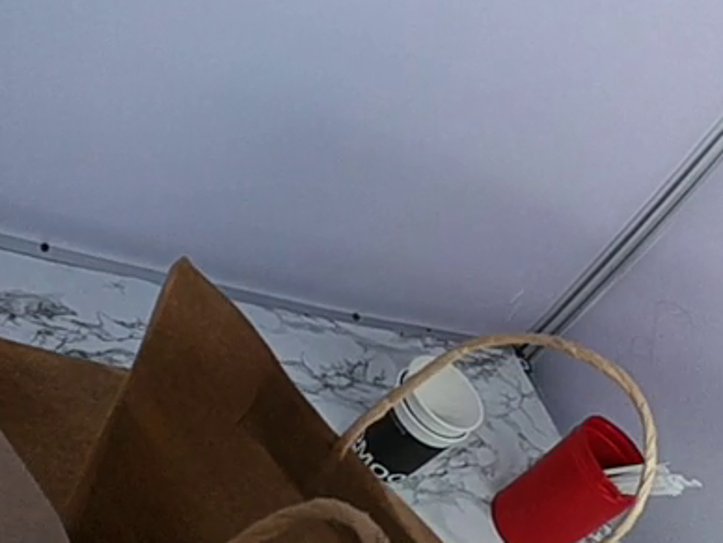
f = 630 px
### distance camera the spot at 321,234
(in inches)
It's about 29.1 inches away.

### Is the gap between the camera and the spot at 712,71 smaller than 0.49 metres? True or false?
false

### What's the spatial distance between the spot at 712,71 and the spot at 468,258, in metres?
Approximately 0.429 metres.

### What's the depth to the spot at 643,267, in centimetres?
Roughly 90.2 centimetres.

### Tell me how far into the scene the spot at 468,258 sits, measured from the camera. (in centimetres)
Roughly 84.6 centimetres.

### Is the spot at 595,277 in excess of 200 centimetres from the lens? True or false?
false

